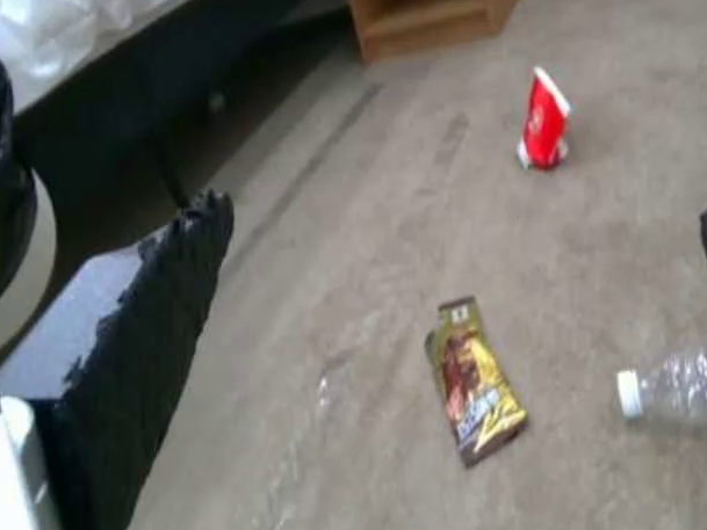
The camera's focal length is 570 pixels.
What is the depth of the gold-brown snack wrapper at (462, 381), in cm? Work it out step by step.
True size ≈ 6.9 cm
Endpoints: (439, 392), (498, 366)
Size in pixels = √((498 − 439)² + (392 − 366)²) = 64 px
Distance = focal length × true size ÷ size in pixels = 570 × 6.9 ÷ 64 = 61.5 cm
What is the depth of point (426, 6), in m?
1.59
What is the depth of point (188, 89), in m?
1.18
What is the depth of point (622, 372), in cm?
58.9
